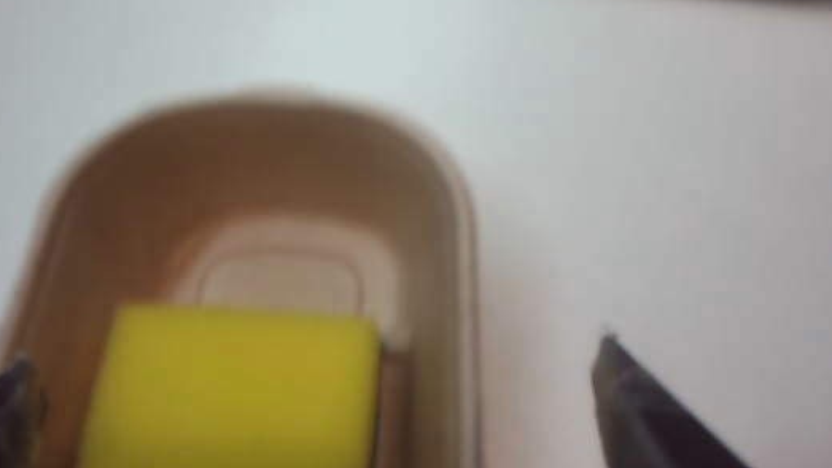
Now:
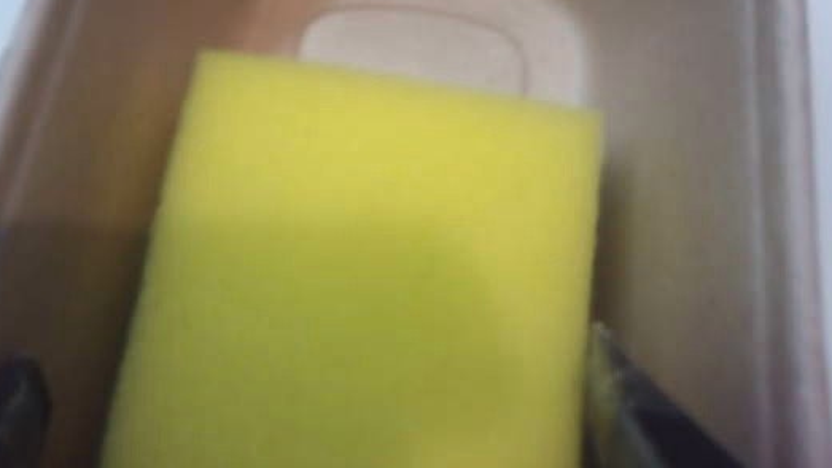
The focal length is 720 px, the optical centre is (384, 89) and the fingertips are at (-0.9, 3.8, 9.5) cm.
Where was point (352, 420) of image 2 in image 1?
out of view
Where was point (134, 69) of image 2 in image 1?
[86, 321]
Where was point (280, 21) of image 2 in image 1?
[188, 269]
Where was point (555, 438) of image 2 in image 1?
out of view
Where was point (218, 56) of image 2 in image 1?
[131, 307]
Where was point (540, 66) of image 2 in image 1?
[369, 282]
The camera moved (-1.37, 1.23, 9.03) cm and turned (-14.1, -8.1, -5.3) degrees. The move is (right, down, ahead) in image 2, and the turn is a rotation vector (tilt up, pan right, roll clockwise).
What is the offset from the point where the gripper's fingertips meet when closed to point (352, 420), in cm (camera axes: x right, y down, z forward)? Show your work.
Match in image 1: out of view, so can't triangulate
Depth ≈ 9.9 cm
Right of the camera = (x - centre x) * depth / focal length = (352 - 384) * 9.9 / 720 = -0.4 cm
Down from the camera = (y - centre y) * depth / focal length = (420 - 89) * 9.9 / 720 = 4.6 cm
From the fingertips = (right, down, depth) - fingertips = (-0.4, 4.6, 9.9) - (-0.9, 3.8, 9.5) = (0.5, 0.8, 0.4) cm
Would the fingertips close on that exact spot? yes
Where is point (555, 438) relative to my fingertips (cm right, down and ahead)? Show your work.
Match in image 1: out of view, so can't triangulate
Depth ≈ 9.6 cm
Right of the camera = (x - centre x) * depth / focal length = (555 - 384) * 9.6 / 720 = 2.3 cm
Down from the camera = (y - centre y) * depth / focal length = (438 - 89) * 9.6 / 720 = 4.7 cm
From the fingertips = (right, down, depth) - fingertips = (2.3, 4.7, 9.6) - (-0.9, 3.8, 9.5) = (3.2, 0.9, 0.1) cm
Would the fingertips close on that exact spot? maybe
